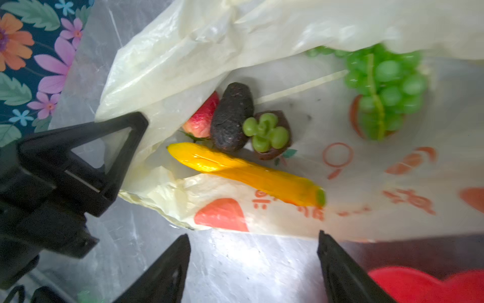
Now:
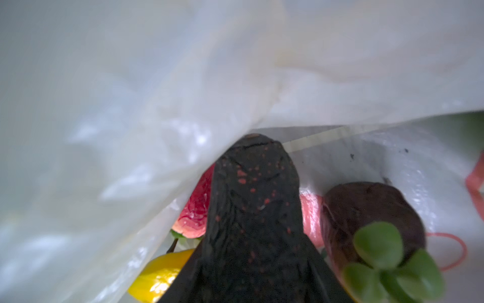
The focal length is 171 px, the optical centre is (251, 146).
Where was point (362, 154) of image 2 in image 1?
[296, 102]
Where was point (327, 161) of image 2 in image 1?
[278, 106]
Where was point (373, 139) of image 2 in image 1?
[302, 93]
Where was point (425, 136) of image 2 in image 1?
[328, 90]
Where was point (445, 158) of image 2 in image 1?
[339, 101]
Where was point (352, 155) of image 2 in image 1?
[291, 102]
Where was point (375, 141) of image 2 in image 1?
[302, 94]
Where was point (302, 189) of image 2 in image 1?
hidden
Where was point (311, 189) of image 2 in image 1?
hidden
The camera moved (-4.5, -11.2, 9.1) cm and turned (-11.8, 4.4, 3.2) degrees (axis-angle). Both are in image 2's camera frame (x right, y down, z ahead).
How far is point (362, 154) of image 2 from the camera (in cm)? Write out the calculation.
Match in image 1: (296, 102)
Lens distortion: small
Corrected for the turn = (296, 102) rotated by (11.8, -4.4, -3.2) degrees = (281, 61)
Disparity in y = 61 - 154 = -93 px
Pixels from centre = 61 - 146 = -85 px
Depth = (focal length * move down - pixels from centre * move ahead) / disparity = (171 * (-11.2) - (-85) * 9.1) / (-93) = (-1915.2 - (-773.5)) / (-93) = -1141.7 / (-93) = 12.3 cm
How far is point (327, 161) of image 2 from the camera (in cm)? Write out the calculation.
Match in image 1: (278, 106)
Lens distortion: small
Corrected for the turn = (278, 106) rotated by (11.8, -4.4, -3.2) degrees = (263, 66)
Disparity in y = 66 - 161 = -95 px
Pixels from centre = 66 - 146 = -80 px
Depth = (focal length * move down - pixels from centre * move ahead) / disparity = (171 * (-11.2) - (-80) * 9.1) / (-95) = (-1915.2 - (-728)) / (-95) = -1187.2 / (-95) = 12.5 cm
